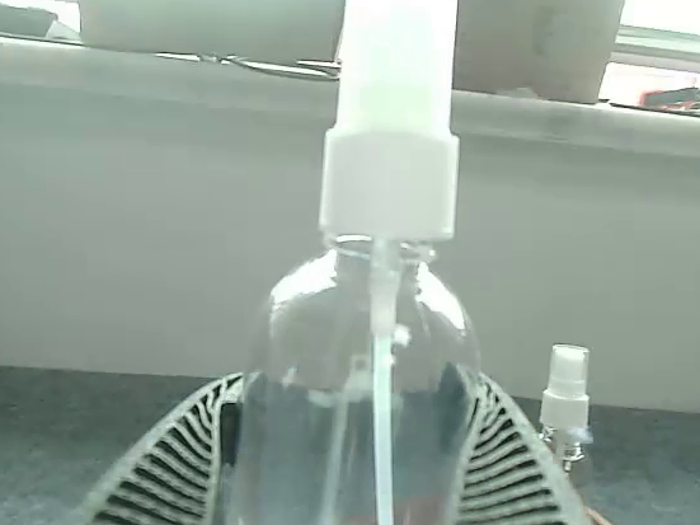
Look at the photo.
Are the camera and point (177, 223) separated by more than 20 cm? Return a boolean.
True
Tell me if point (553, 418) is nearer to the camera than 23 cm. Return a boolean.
False
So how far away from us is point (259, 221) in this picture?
Roughly 48.3 cm
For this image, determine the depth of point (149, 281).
Roughly 49.5 cm
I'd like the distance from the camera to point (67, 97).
Roughly 44.3 cm
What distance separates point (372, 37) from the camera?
Roughly 11.5 cm
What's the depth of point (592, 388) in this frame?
Roughly 54.8 cm
